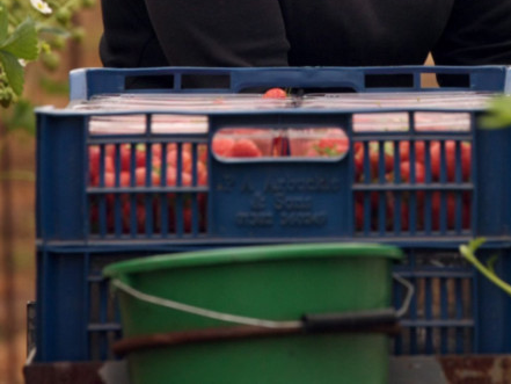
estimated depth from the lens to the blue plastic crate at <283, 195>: 182.8 cm
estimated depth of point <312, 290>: 171.7 cm
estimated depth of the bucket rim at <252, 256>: 170.1 cm
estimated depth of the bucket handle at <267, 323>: 170.6 cm
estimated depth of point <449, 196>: 185.3 cm
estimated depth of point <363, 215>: 184.4 cm
